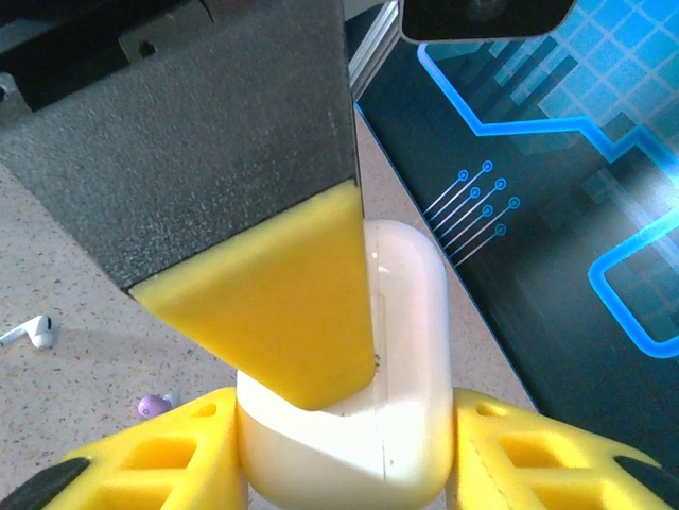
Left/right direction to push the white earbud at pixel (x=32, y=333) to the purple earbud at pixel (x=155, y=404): right.
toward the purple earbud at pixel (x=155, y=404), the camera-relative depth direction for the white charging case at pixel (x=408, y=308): farther
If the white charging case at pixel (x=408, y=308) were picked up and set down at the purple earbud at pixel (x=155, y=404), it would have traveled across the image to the left.
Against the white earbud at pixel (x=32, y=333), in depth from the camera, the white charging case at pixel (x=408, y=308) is closer.
